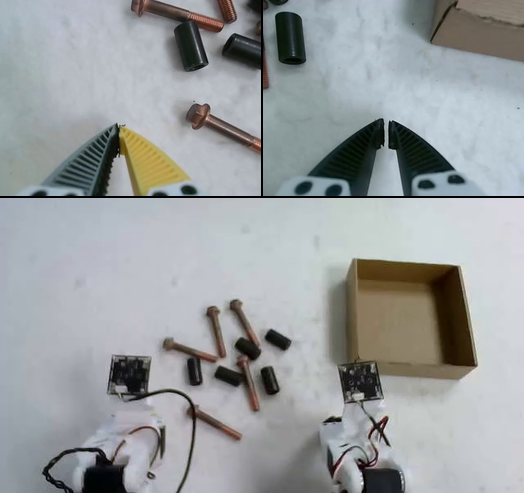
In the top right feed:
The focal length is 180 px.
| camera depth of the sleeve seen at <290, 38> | 14 cm. |
